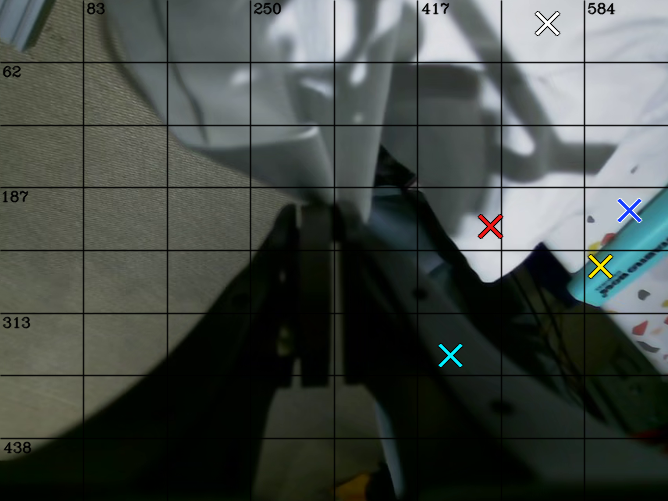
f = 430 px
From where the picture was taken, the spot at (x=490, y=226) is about 0.213 metres away.
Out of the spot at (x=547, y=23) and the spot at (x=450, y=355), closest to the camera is the spot at (x=450, y=355).
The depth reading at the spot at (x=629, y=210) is 0.222 metres.
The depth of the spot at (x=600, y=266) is 0.238 metres.
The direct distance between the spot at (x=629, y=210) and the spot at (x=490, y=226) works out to 0.077 metres.
